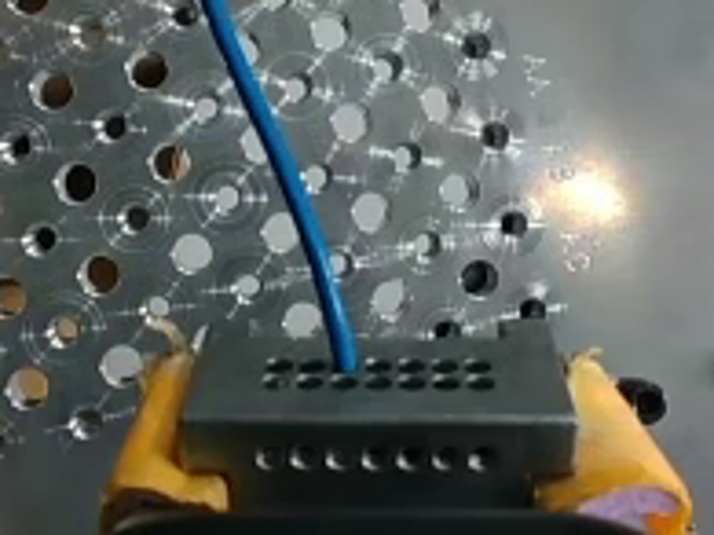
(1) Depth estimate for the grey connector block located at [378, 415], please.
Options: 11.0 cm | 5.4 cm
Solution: 11.0 cm
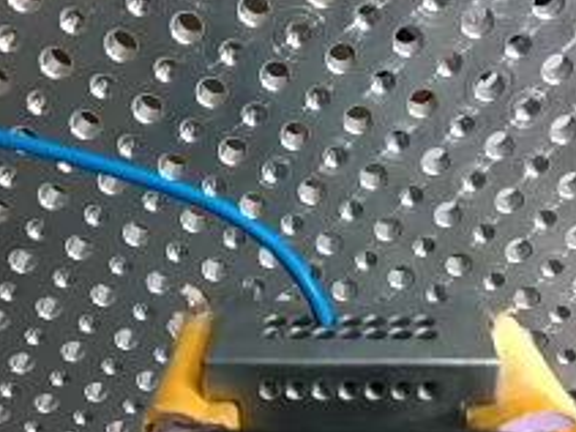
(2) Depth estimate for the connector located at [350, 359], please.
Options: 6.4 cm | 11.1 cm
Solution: 11.1 cm
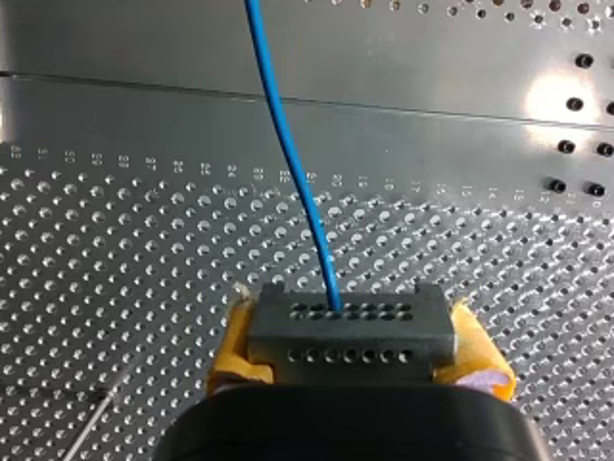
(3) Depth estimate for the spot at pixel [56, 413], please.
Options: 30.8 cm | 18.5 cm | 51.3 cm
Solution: 51.3 cm
